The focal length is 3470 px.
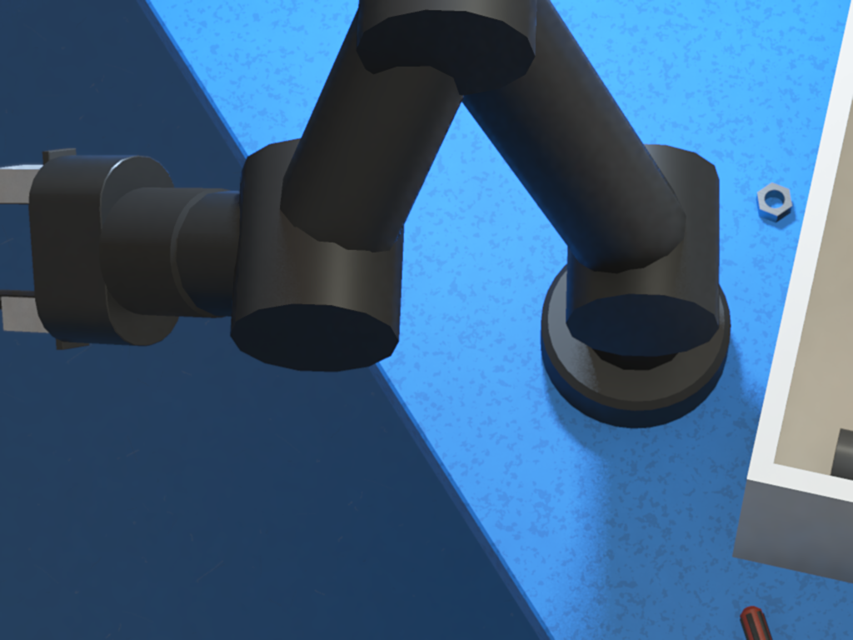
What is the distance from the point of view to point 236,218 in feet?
5.71

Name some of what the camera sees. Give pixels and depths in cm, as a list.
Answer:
- nut (776, 193): 206.5 cm

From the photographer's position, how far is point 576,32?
2.12m

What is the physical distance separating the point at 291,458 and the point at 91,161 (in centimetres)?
108.3

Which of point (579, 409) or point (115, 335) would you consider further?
point (579, 409)

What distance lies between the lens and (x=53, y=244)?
182.9cm

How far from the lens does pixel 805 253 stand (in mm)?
1921

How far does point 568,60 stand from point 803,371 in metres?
0.38

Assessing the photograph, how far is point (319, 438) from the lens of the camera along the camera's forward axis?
2.90m

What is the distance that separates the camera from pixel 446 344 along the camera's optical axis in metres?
2.03

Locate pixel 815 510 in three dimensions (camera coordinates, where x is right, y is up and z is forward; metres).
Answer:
(0.211, -0.103, 1.884)

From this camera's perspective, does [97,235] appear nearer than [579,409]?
Yes

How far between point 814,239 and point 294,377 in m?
1.05

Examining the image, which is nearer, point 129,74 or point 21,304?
point 21,304

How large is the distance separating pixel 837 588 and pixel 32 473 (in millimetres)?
1076

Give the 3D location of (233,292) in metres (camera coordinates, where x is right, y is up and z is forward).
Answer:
(-0.096, 0.013, 1.724)

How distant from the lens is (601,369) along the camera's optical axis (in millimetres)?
1987

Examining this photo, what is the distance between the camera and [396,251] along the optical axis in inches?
67.85
